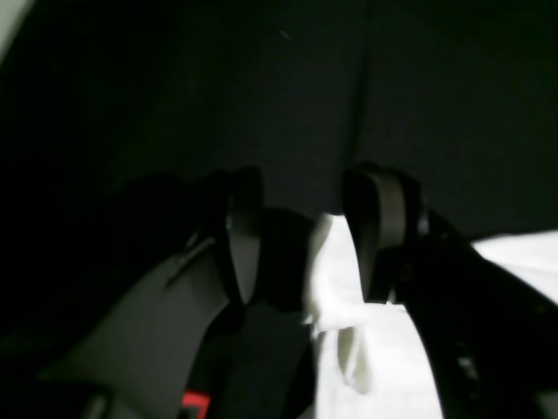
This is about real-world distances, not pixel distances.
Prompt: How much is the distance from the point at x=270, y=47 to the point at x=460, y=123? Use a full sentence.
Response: The distance from the point at x=270, y=47 to the point at x=460, y=123 is 7.0 in.

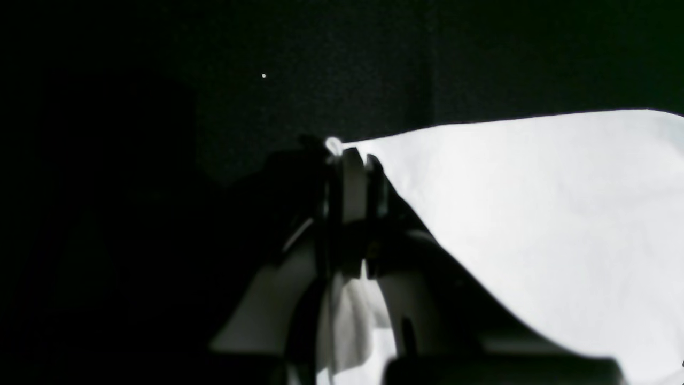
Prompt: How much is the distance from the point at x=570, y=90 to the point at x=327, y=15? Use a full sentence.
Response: The distance from the point at x=570, y=90 to the point at x=327, y=15 is 5.3 in.

